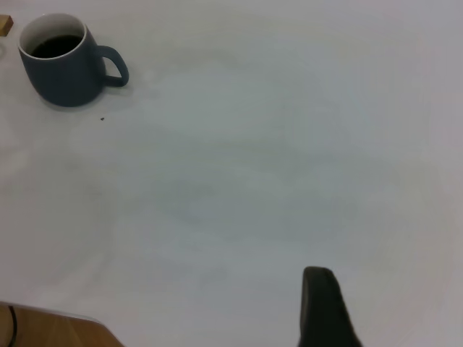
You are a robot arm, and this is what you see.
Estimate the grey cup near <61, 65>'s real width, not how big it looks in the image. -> ~0.097 meters
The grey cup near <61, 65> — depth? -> ~0.529 meters
